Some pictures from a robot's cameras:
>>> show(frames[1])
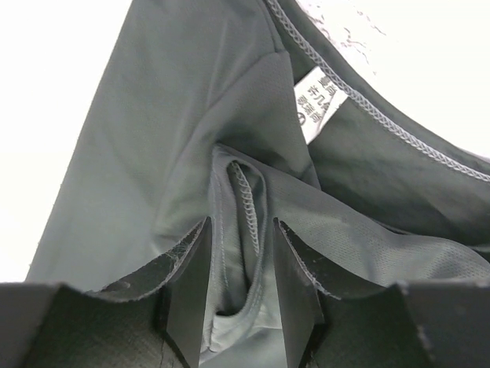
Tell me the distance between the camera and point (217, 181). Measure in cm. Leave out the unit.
16.7
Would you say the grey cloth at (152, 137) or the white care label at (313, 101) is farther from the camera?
grey cloth
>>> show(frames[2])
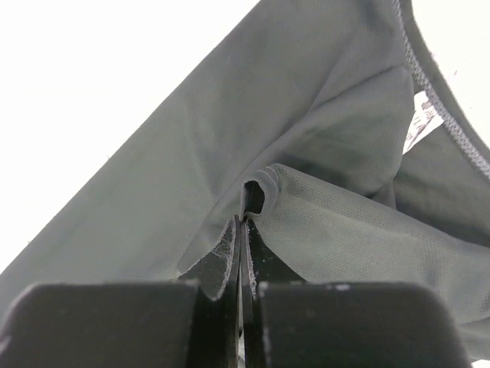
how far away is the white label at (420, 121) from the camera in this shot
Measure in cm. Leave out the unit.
16.3
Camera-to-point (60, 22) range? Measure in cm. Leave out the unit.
20.1
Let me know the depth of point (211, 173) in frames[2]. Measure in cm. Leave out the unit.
20.0
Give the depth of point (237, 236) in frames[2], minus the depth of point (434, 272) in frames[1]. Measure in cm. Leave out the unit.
-2.1
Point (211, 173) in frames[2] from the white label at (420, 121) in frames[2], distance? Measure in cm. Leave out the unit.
12.4
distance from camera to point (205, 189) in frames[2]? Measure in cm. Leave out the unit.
20.2
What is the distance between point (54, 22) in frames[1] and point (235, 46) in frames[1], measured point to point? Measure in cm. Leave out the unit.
11.1
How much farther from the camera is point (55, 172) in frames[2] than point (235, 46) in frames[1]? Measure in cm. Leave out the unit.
8.5
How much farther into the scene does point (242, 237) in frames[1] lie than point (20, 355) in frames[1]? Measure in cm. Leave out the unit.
14.2
